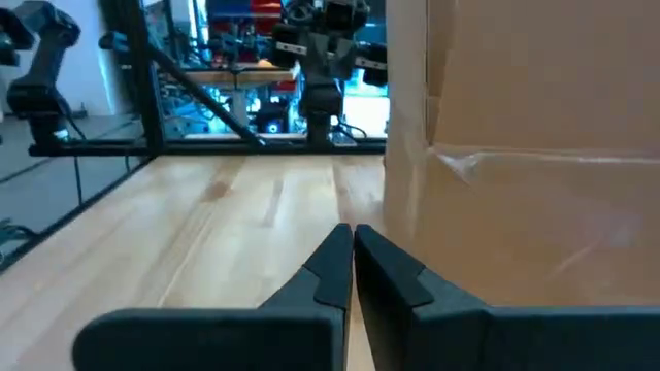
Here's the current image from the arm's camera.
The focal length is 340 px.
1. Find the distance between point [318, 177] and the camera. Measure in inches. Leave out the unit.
23.5
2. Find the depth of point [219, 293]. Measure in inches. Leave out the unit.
12.8
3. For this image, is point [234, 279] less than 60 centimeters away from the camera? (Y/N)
Y
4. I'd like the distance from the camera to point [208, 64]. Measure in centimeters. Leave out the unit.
109.8
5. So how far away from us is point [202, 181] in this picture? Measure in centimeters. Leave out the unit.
57.2
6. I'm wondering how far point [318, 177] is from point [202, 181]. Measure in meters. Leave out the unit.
0.199
